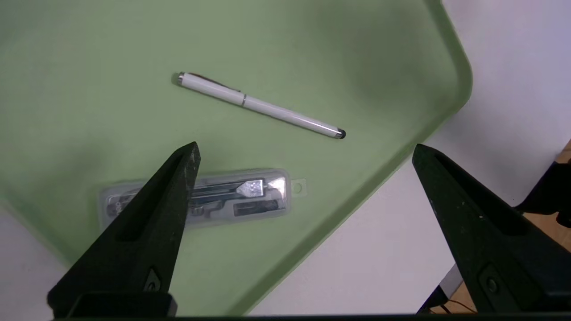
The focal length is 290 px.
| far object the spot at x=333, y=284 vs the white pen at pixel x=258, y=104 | spot at x=333, y=284 |
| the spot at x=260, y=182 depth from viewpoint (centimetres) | 20.8 |
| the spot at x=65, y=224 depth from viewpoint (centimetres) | 17.4 |
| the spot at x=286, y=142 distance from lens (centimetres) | 23.1 |
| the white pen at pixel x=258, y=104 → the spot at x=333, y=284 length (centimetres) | 16.5 |
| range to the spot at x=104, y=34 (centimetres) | 18.3 |
